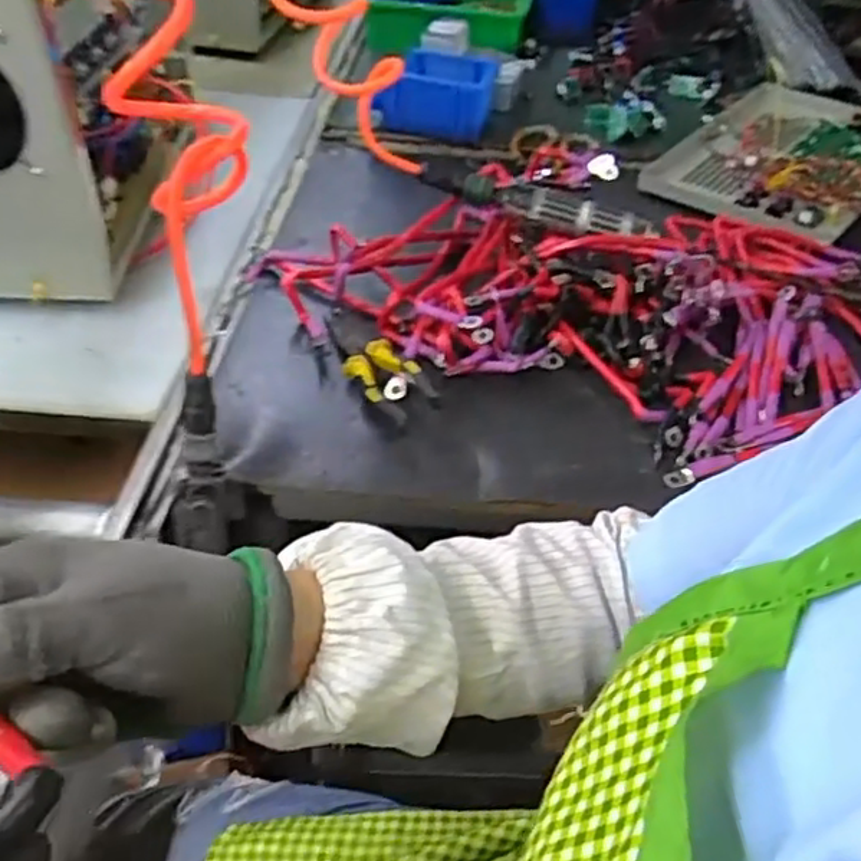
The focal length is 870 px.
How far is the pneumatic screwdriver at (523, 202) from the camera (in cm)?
85.4
